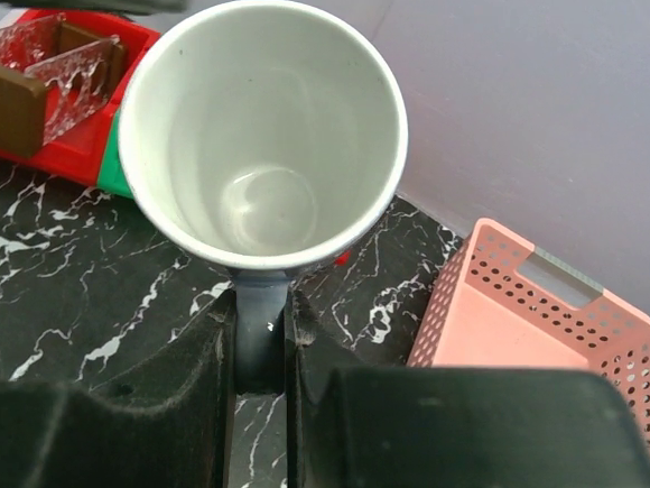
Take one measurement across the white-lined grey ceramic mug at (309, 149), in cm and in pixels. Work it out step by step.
Real span ≈ 6.4 cm
Edges: (162, 231), (402, 98)
Apparent span = √((402 - 162)² + (231 - 98)²) = 274 px
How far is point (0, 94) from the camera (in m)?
0.35
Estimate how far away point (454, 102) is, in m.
0.51
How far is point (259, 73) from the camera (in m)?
0.14
